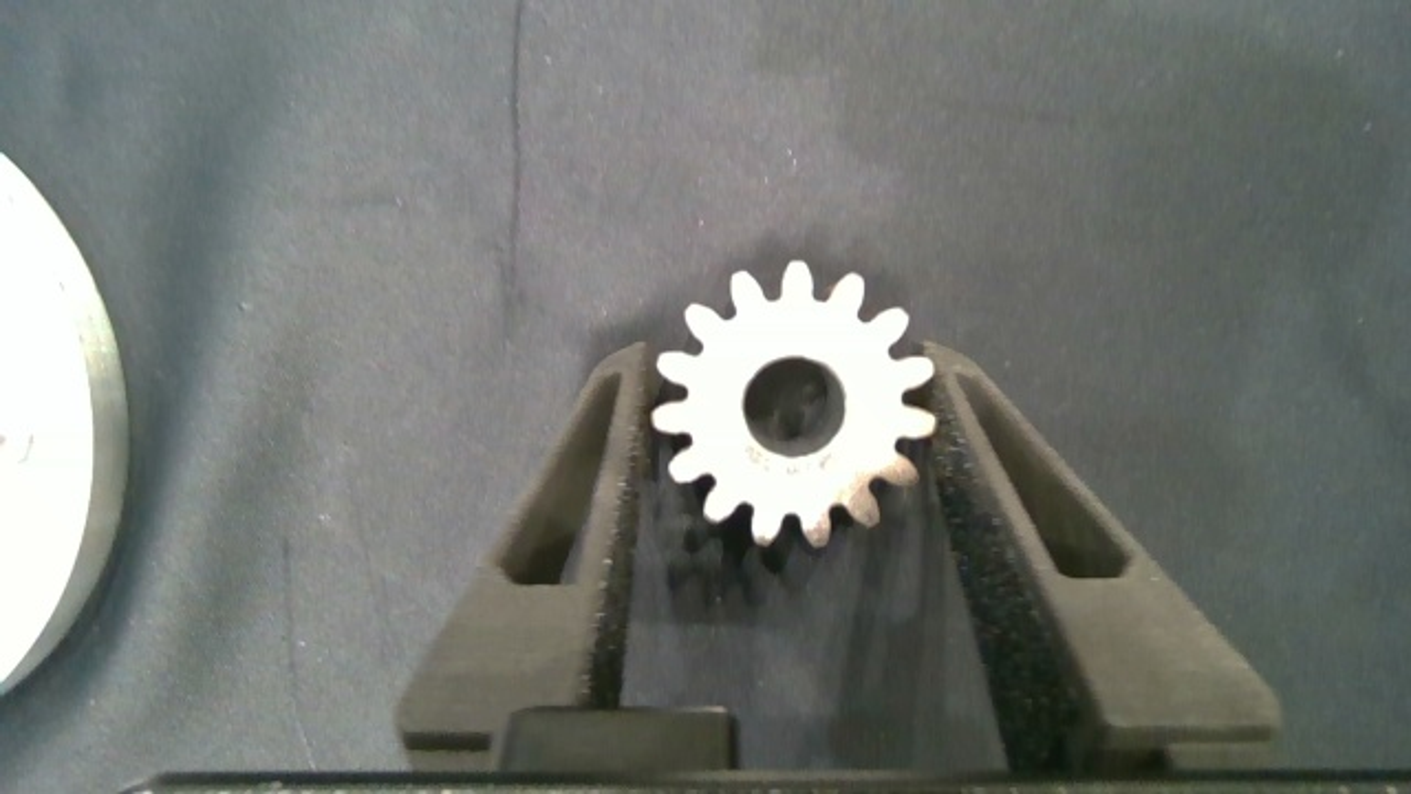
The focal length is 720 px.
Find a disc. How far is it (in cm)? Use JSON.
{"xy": [60, 367], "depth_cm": 13.0}
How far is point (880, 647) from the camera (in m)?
0.132
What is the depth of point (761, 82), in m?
0.126
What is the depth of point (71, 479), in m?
0.130
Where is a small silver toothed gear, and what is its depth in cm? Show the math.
Pixel: (796, 351)
Opposite edges: (790, 511), (800, 260)
Size in the image = sqrt((800 - 790)**2 + (511 - 260)**2) = 251 px
Real size ~ 3.6 cm
Depth = focal length * real size / size in the image = 720 * 3.6 / 251 = 10.3 cm
